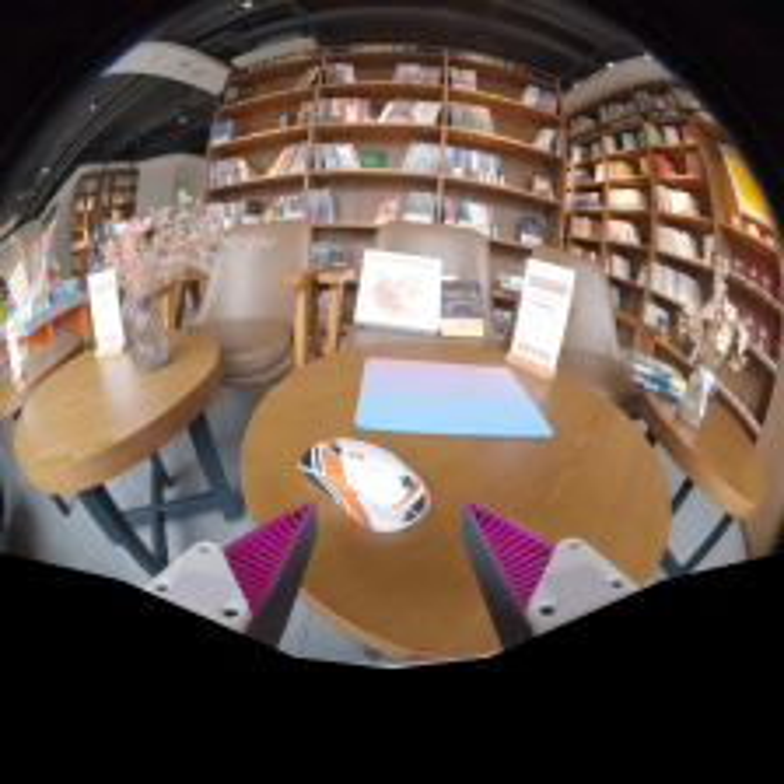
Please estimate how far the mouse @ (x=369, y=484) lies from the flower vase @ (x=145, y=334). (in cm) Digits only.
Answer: 49.1
